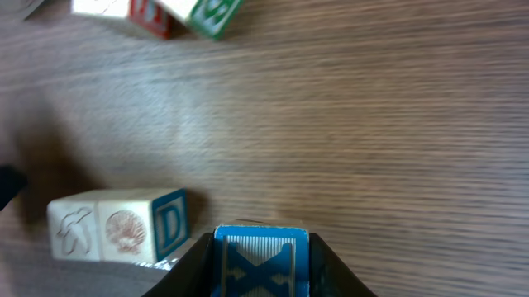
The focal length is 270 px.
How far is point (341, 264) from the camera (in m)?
0.07
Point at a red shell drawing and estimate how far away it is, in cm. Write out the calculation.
Location: (126, 227)
Edges: (126, 210), (126, 252)
Size in the image = 252 - 210 = 42 px
Physical size: about 2.0 cm
Depth = focal length * physical size / size in the image = 270 * 2.0 / 42 = 12.9 cm
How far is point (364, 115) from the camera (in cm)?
12.2
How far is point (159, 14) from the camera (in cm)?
13.1
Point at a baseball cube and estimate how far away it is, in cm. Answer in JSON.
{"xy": [136, 16], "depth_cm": 11.8}
